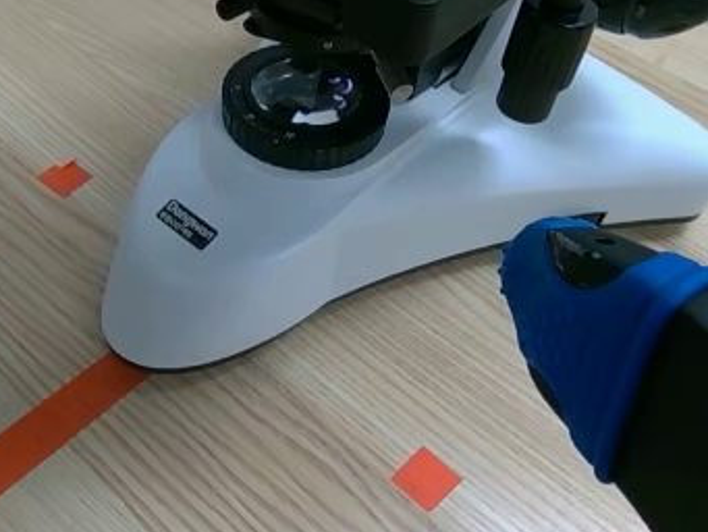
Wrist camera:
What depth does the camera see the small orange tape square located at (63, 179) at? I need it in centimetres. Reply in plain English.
Judging by eye, the small orange tape square located at (63, 179) is 39.1 cm from the camera.

